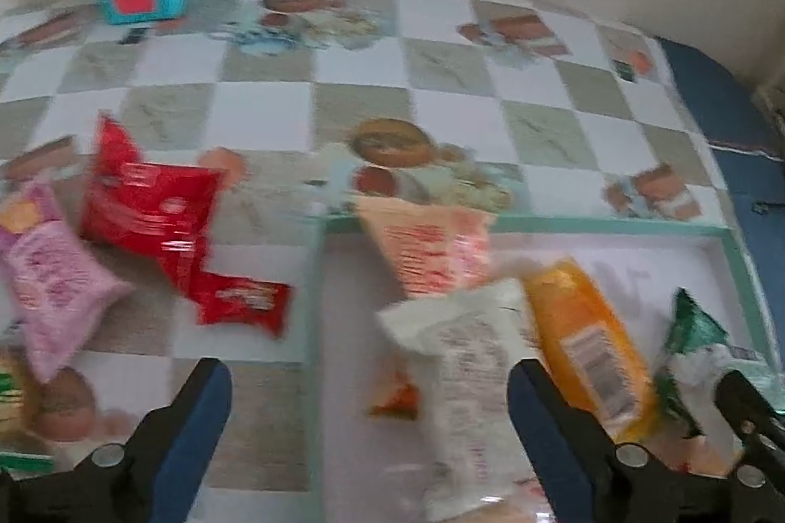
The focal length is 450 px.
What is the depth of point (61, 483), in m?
0.057
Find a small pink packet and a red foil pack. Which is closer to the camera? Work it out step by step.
Small pink packet: pixel (59, 288), depth ~ 17.5 cm
Red foil pack: pixel (223, 298), depth ~ 20.6 cm
Depths: 17.5 < 20.6
Closer to the camera: small pink packet
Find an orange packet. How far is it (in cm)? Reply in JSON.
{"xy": [435, 248], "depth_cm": 19.2}
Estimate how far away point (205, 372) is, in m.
0.096
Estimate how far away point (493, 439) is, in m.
0.154
